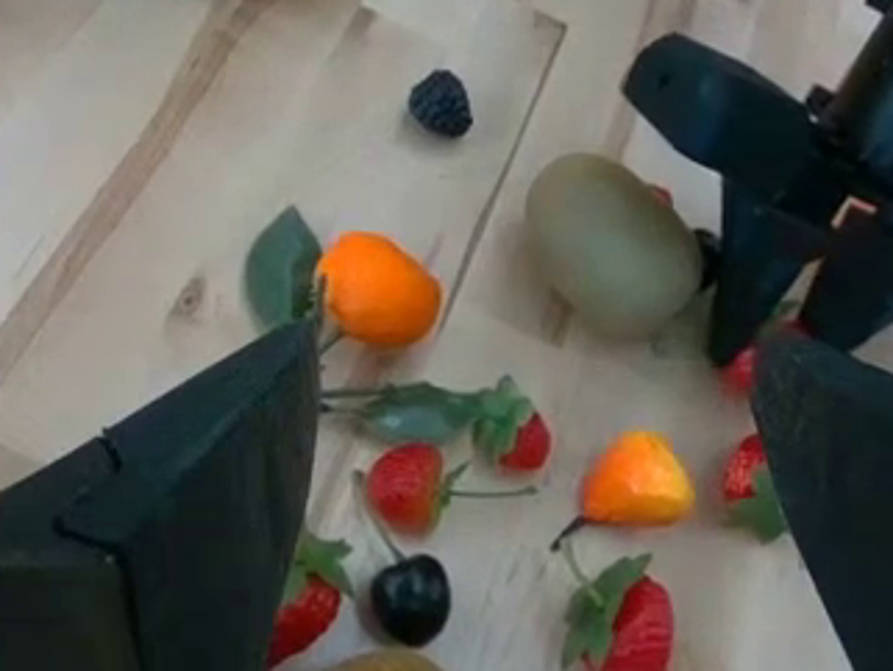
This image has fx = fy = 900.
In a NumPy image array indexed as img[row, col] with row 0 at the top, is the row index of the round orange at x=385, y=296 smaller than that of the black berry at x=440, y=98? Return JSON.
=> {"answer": "no"}
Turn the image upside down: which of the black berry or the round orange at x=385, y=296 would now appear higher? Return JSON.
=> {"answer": "the round orange"}
